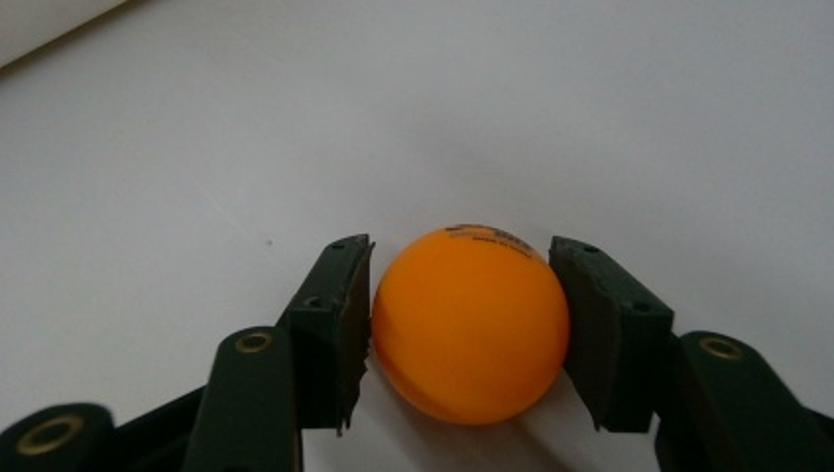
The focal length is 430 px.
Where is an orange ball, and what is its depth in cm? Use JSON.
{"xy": [471, 323], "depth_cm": 7.0}
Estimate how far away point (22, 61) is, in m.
0.168
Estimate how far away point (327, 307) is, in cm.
6.6
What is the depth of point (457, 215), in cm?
12.4
